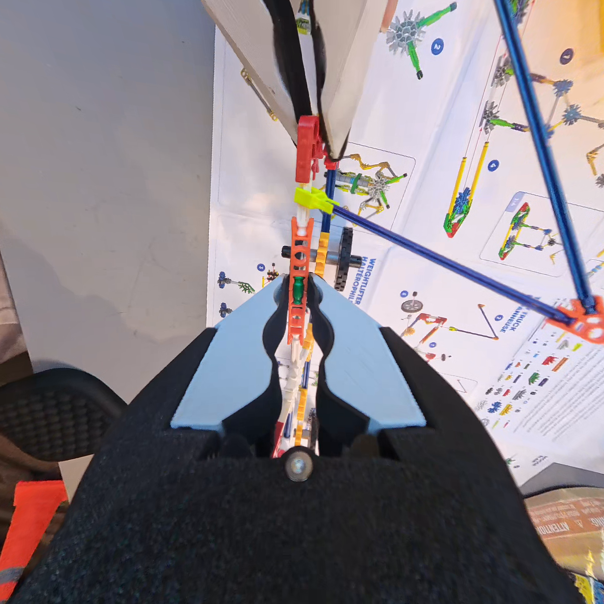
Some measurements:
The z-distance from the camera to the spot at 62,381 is 0.271 meters.
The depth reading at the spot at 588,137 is 0.160 meters.
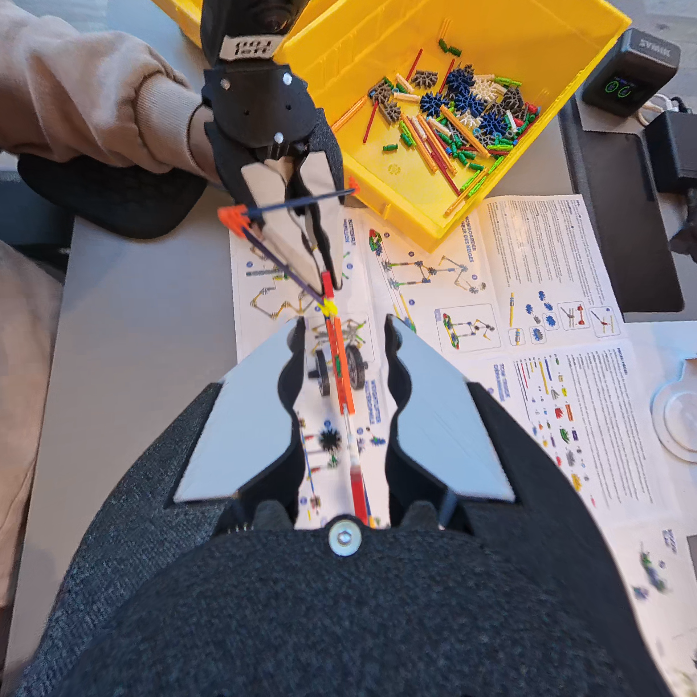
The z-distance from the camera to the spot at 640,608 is 0.284 meters.
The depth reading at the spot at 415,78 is 0.372 meters.
